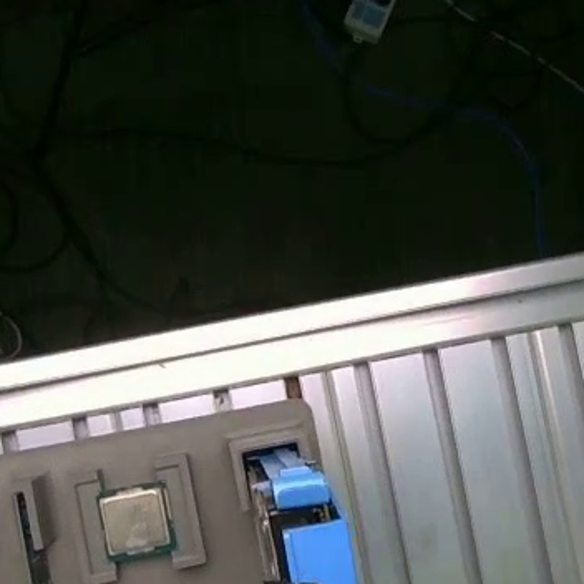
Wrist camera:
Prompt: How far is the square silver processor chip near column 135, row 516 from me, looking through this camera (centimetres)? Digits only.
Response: 34.1

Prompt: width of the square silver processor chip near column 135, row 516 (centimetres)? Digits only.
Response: 3.4

